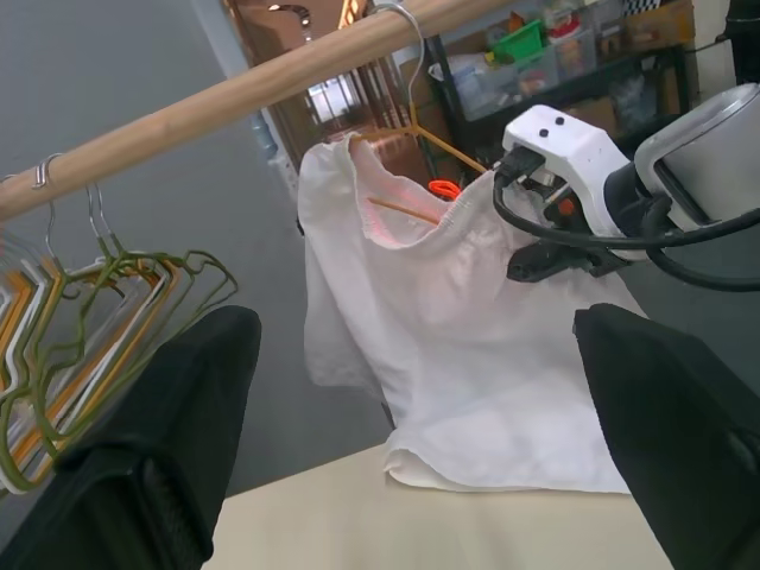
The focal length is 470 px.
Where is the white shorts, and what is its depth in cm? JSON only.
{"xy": [451, 358], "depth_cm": 42.0}
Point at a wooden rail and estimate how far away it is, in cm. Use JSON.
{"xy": [215, 107], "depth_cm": 32.5}
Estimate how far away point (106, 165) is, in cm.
33.8
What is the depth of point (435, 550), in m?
0.305
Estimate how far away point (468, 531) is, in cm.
30.8
